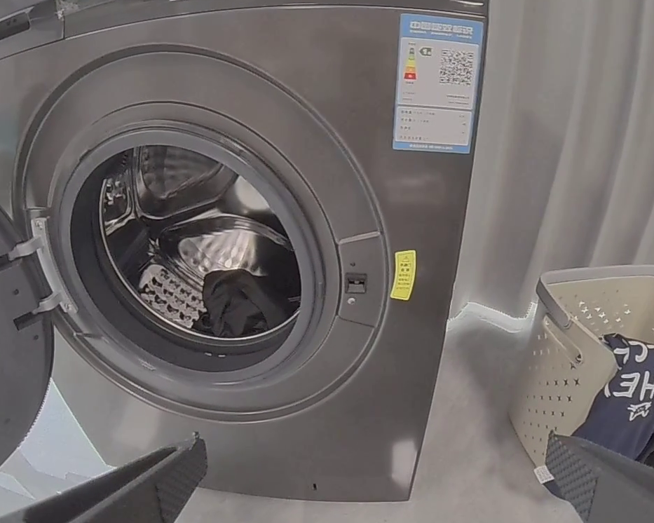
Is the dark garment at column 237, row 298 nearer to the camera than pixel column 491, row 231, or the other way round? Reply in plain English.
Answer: It looks like the dark garment at column 237, row 298 is nearer.
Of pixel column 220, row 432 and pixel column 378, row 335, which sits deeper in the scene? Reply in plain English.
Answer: Pixel column 220, row 432, it's more distant.
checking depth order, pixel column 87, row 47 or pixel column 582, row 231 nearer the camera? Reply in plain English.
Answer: Pixel column 87, row 47 is nearer.
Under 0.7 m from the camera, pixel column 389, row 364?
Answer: yes
